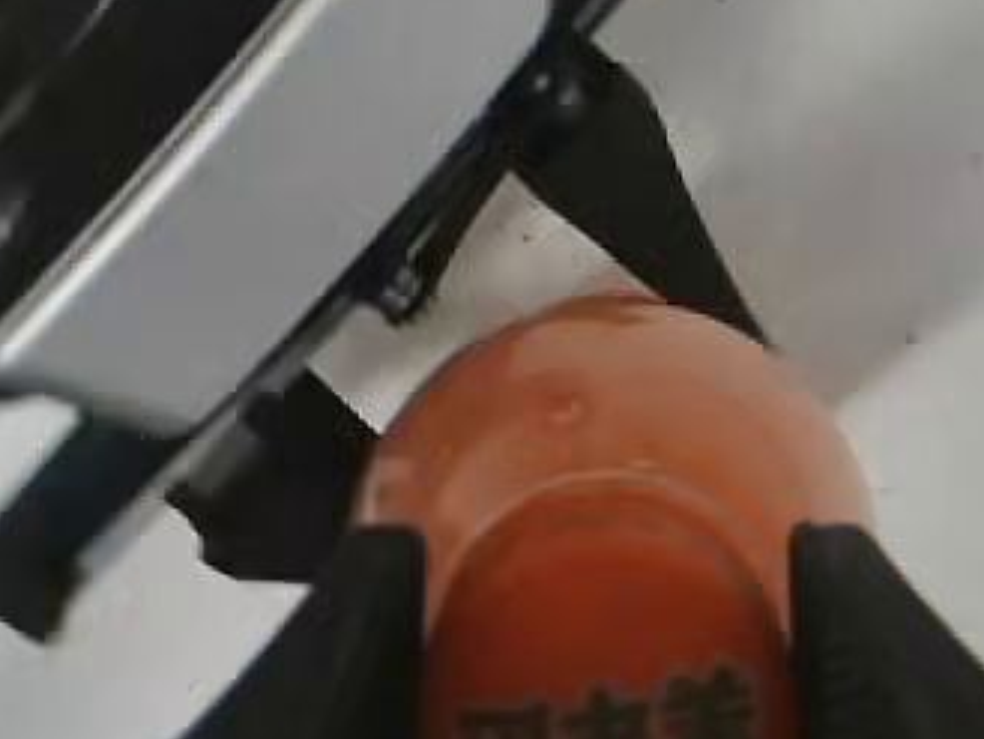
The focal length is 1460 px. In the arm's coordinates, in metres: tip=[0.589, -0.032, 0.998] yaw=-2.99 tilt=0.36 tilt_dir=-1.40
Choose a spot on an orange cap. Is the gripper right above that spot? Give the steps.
Orange cap: at (605, 719)
Spot straight below the gripper: (611, 645)
Error right in the picture ≈ -0.001 m
Error up in the picture ≈ 0.000 m
Picture right, in the arm's axes = (cos(yaw), sin(yaw)) = (cos(-2.99), sin(-2.99)) = (-0.989, -0.151)
Picture up, in the arm's axes = (-sin(yaw), cos(yaw)) = (0.151, -0.989)
Move = error right · picture right + error up · picture up = -0.001 · (-0.989, -0.151) + 0.000 · (0.151, -0.989) = (0.001, 0.000) m
New position = tip + move = (0.589, -0.032) + (0.001, 0.000) = (0.590, -0.032) m
Distance to move = √(0.001² + 0.000²) = 0.001 m
Lined up (within 0.02 m)? 0.001 < 0.02, so yes
